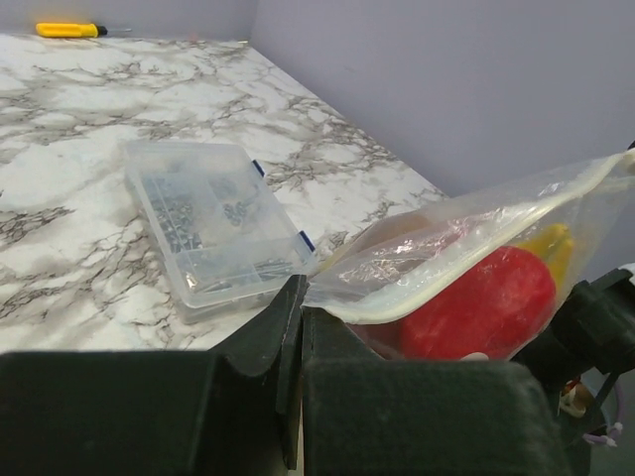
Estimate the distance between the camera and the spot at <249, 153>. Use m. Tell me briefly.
Roughly 0.546 m from the viewpoint.
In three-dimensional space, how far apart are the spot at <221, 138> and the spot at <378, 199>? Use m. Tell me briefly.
Estimated: 0.250 m.
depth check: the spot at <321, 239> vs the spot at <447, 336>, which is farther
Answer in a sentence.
I'd go with the spot at <321, 239>.
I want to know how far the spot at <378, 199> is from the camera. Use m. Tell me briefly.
0.606 m from the camera.
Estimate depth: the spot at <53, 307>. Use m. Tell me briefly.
Roughly 0.289 m.
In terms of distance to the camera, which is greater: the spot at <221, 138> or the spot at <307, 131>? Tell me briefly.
The spot at <307, 131>, by depth.
